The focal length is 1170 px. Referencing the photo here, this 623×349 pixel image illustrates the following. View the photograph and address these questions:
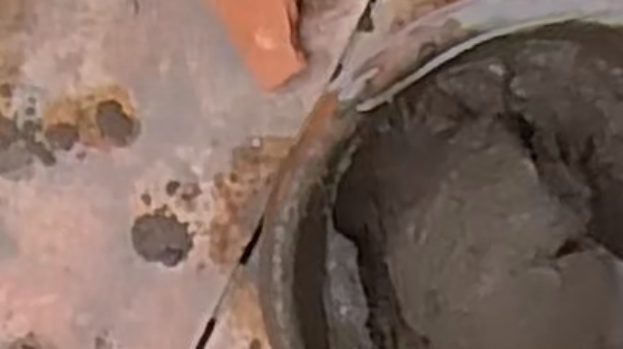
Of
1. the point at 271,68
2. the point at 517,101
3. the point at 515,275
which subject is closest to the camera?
the point at 515,275

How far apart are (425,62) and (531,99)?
6.9 cm

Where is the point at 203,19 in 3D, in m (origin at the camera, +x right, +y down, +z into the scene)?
(-0.066, -0.094, 0.704)

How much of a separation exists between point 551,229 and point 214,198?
0.297 m

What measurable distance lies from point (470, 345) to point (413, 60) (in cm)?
14.2

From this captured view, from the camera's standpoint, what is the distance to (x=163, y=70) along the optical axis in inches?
27.90

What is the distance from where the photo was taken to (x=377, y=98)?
0.542 metres

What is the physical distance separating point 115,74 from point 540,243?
13.28 inches

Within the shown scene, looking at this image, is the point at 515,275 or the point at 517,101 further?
the point at 517,101

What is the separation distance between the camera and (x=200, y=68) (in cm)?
70.7

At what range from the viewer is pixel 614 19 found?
0.540 meters

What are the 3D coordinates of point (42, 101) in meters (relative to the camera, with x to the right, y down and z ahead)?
(-0.165, -0.045, 0.710)

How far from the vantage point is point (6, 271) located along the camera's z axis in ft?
2.366

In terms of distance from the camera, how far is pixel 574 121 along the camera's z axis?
22.61 inches

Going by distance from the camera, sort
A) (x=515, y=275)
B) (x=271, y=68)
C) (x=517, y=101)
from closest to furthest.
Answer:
1. (x=515, y=275)
2. (x=517, y=101)
3. (x=271, y=68)

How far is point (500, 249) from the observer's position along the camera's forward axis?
0.460m

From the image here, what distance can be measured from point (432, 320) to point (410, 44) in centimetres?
13.8

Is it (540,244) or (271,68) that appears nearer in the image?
(540,244)

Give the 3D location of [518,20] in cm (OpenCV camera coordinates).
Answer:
(9.6, -7.2, 54.4)

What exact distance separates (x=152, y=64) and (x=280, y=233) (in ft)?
0.660

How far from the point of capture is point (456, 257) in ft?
1.512

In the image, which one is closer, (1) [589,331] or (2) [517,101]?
(1) [589,331]

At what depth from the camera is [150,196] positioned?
71.6cm
